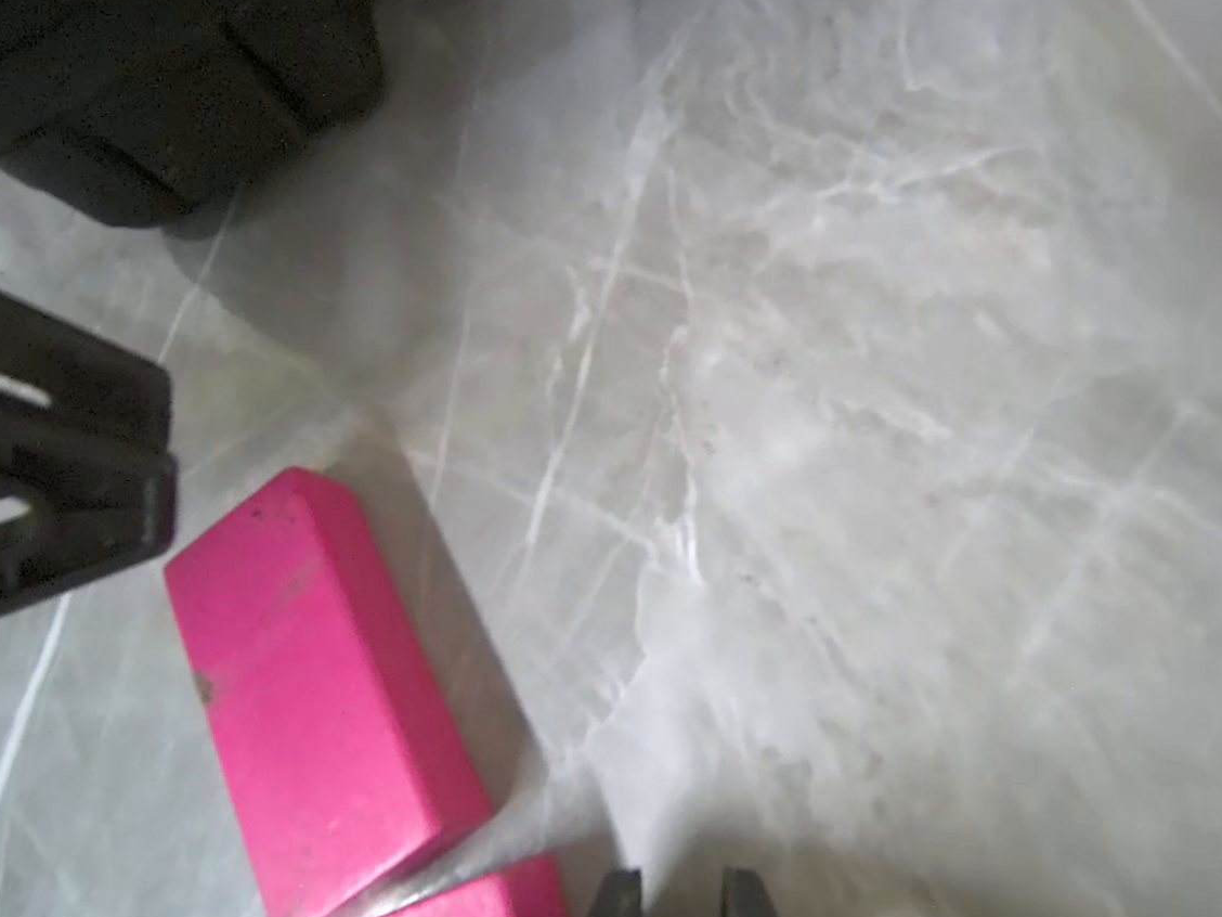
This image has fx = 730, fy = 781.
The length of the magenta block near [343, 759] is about 5.9 cm.
